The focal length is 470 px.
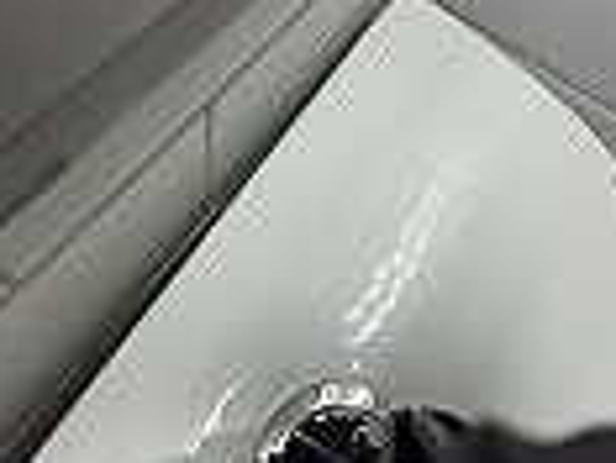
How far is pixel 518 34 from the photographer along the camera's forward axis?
298mm

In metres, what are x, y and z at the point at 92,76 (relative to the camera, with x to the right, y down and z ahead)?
(-0.049, -0.035, 0.109)

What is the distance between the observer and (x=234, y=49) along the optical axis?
16.5 cm

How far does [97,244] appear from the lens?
16.3 centimetres

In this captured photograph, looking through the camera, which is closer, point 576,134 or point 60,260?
point 60,260

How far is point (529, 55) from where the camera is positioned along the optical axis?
304mm

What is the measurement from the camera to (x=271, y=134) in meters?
0.26

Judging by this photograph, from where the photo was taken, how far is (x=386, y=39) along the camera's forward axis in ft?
0.84

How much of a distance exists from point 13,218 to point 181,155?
7.3cm

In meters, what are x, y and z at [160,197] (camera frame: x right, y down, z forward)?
(-0.057, -0.013, 0.186)

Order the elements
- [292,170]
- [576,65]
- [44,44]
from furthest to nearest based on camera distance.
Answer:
[576,65]
[292,170]
[44,44]

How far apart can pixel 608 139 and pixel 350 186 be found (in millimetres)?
198

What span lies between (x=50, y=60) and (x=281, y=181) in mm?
131

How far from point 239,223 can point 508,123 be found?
0.14 metres

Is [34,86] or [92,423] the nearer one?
[34,86]

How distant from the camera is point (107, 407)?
0.576 ft

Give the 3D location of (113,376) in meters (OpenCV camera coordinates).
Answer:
(-0.074, 0.055, 0.180)

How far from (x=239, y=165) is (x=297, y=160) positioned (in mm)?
35

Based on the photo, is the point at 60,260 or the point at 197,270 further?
the point at 197,270

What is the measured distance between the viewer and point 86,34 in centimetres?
10.0

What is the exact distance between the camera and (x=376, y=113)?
23.9 centimetres

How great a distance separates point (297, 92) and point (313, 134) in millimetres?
34

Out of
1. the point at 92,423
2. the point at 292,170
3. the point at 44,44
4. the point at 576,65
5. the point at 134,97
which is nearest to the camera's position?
the point at 44,44
